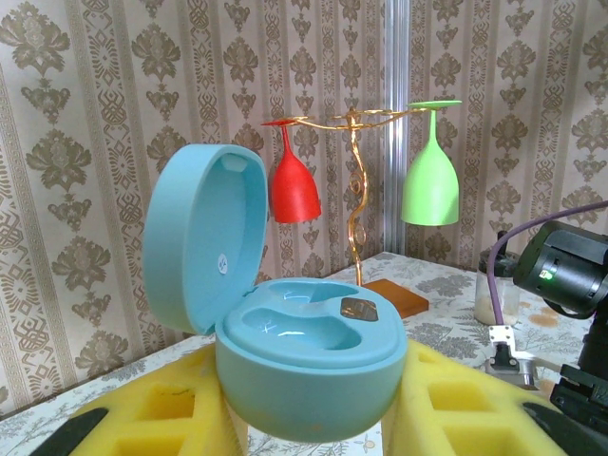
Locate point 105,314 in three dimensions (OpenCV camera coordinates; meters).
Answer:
(-0.283, 0.121, 0.516)

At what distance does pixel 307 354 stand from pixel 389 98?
0.918 meters

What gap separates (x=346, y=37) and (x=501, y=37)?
305 mm

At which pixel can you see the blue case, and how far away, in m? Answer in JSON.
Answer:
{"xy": [304, 361], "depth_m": 0.060}

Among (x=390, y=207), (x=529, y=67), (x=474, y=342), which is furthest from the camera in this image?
(x=390, y=207)

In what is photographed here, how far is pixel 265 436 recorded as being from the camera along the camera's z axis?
1.295 feet

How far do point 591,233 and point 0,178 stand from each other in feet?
2.018

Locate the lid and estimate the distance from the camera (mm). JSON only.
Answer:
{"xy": [204, 252], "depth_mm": 82}

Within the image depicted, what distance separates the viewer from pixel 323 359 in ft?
0.197

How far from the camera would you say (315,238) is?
79.7 cm

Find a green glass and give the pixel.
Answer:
(429, 180)

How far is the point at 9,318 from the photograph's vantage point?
17.34 inches

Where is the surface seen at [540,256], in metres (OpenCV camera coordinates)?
(0.208, 0.025, 0.327)

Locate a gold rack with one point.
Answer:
(356, 190)

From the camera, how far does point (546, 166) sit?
2.321 feet

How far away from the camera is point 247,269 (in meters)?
0.103

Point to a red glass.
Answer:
[293, 185]

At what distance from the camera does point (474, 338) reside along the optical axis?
1.824 ft

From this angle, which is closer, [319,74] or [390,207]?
[319,74]

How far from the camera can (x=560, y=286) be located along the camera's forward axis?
0.322m

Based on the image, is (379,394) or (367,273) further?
(367,273)

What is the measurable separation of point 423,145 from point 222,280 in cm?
87.5
